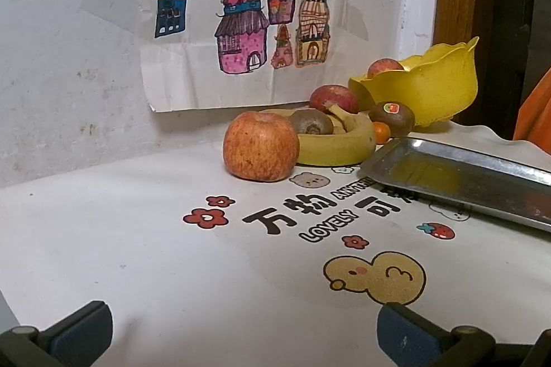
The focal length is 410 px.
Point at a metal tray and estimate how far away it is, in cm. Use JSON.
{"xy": [521, 194], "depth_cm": 38.1}
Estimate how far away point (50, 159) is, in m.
0.336
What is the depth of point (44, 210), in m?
0.285
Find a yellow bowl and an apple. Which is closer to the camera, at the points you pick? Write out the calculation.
Yellow bowl: at (437, 81), depth ≈ 51.9 cm
Apple: at (261, 144), depth ≈ 34.6 cm
Compare the depths: 34.6 < 51.9
Closer to the camera: apple
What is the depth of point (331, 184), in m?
0.378
